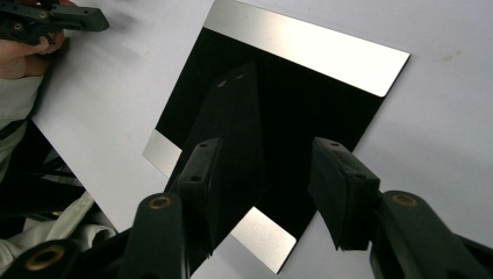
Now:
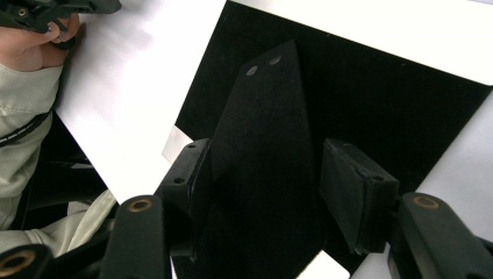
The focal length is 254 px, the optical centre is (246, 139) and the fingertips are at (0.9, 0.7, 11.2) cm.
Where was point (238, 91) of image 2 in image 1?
[210, 99]
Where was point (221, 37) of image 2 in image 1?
[197, 56]
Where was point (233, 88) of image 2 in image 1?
[206, 97]
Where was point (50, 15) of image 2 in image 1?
[44, 30]
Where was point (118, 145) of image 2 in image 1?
[98, 149]
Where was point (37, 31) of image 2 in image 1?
[28, 44]
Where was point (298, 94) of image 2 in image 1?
[255, 102]
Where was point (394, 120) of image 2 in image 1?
[325, 121]
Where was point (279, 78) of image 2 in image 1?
[242, 89]
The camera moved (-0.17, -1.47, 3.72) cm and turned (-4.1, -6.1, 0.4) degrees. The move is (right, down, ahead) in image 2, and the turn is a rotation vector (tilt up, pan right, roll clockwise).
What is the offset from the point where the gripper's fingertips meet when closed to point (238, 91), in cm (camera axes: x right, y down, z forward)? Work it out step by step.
Same point in image 1: (210, 99)
Lens distortion: small
Corrected for the turn = (210, 99) rotated by (4.1, 6.1, -0.4) degrees = (237, 81)
Disparity in y = 81 − 91 = -10 px
Pixels from centre = 81 − 139 = -58 px
Depth = (focal length × move down − pixels from centre × move ahead) ÷ disparity = (254 × (-1.47) − (-58) × 3.72) ÷ (-10) = (-373.38 − (-215.76)) ÷ (-10) = -157.62 ÷ (-10) = 15.8 cm
Right of the camera = (x − centre x) × depth ÷ focal length = (238 − 246) × 15.8 ÷ 254 = -0.5 cm
Down from the camera = (y − centre y) × depth ÷ focal length = (91 − 139) × 15.8 ÷ 254 = -3.0 cm
From the fingertips = (right, down, depth) − fingertips = (-0.5, -3.0, 15.8) − (0.9, 0.7, 11.2) = (-1.4, -3.7, 4.6) cm
Between the fingers? no
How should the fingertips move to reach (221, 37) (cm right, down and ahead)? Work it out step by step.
Same point in image 1: (197, 56)
Lens distortion: small
Corrected for the turn = (197, 56) rotated by (4.1, 6.1, -0.4) degrees = (223, 37)
Disparity in x = 223 − 221 = 2 px, too small to triangulate
Estimated depth ≈ 18.1 cm
Right of the camera = (x − centre x) × depth ÷ focal length = (221 − 246) × 18.1 ÷ 254 = -1.8 cm
Down from the camera = (y − centre y) × depth ÷ focal length = (37 − 139) × 18.1 ÷ 254 = -7.3 cm
From the fingertips = (right, down, depth) − fingertips = (-1.8, -7.3, 18.1) − (0.9, 0.7, 11.2) = (-2.7, -8.0, 6.9) cm
Between the fingers? no
